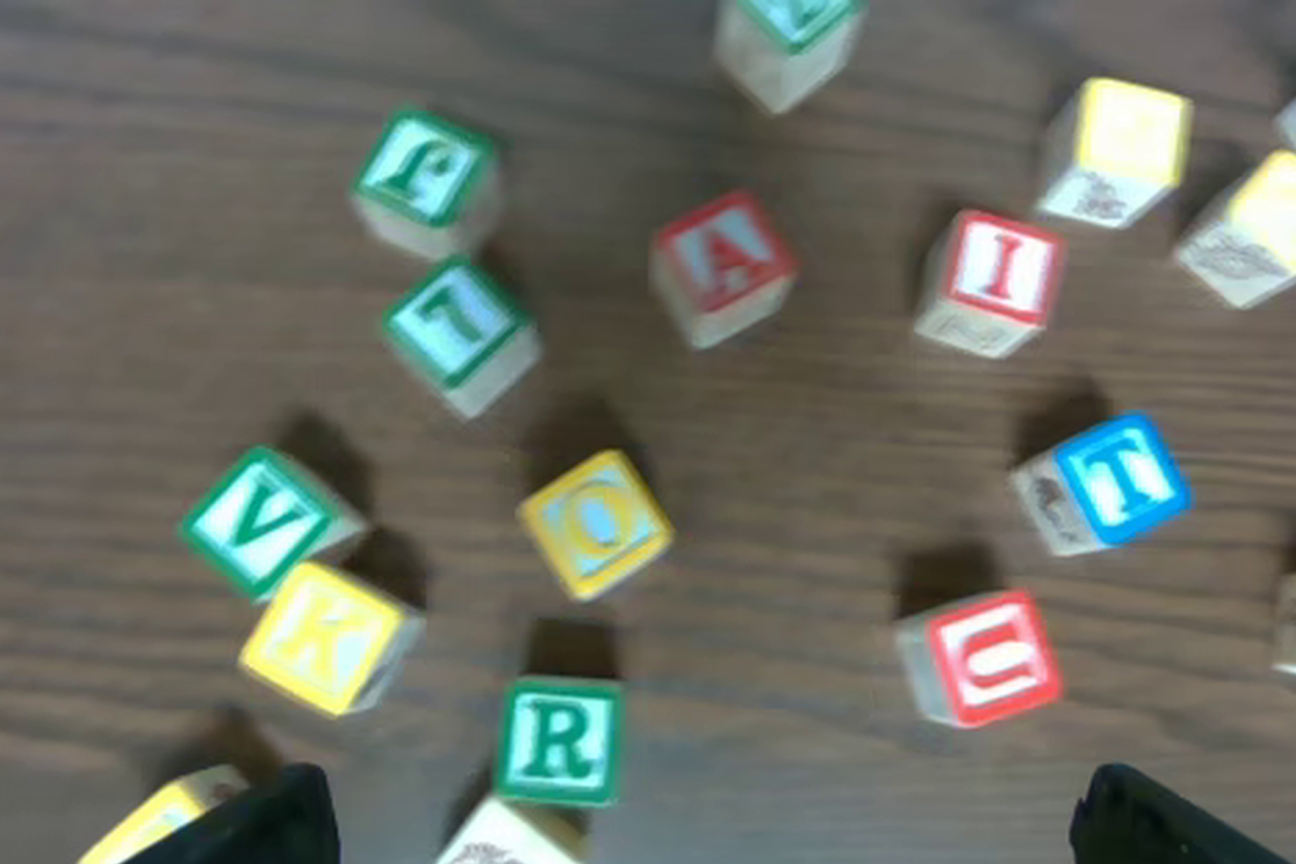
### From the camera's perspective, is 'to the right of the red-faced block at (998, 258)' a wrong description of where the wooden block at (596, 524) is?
Yes.

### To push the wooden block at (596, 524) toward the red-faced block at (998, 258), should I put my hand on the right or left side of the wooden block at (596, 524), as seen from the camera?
Left.

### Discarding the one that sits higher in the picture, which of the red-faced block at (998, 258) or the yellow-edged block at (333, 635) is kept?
The yellow-edged block.

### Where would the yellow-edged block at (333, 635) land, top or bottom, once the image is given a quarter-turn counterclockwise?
Bottom.

